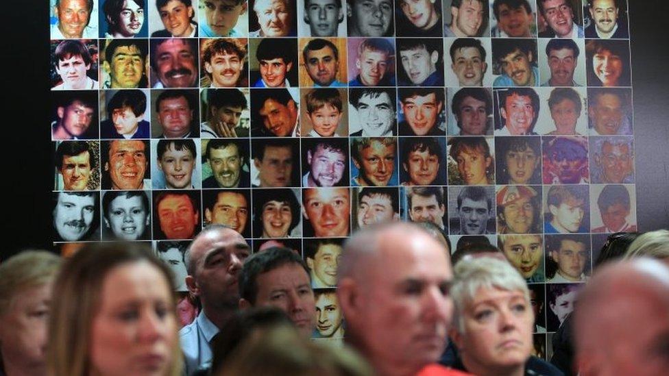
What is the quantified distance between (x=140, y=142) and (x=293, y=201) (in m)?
0.84

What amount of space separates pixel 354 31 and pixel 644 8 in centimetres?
170

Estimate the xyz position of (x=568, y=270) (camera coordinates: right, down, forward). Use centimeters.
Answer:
(125, 44, 1123)

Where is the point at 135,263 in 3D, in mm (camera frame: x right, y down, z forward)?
(-504, 191, 5312)

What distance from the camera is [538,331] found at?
11.2m

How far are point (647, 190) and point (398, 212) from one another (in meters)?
1.45

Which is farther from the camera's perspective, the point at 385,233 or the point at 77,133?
the point at 77,133

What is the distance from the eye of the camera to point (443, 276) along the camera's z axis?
5457mm

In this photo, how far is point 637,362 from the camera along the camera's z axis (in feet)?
13.1

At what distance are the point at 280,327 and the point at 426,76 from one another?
685cm

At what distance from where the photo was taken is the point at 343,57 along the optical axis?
1091cm

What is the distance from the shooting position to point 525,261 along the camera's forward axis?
1115cm

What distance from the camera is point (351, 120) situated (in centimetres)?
1087

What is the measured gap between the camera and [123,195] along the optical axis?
34.9 feet

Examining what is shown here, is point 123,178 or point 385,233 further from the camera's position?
point 123,178

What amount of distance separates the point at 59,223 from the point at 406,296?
212 inches

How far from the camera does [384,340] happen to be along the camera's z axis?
213 inches

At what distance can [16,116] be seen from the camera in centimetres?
1057

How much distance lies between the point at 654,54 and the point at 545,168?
94 centimetres

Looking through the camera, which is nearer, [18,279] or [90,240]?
[18,279]

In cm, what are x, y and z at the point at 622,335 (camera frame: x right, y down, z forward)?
(56, 29, 405)
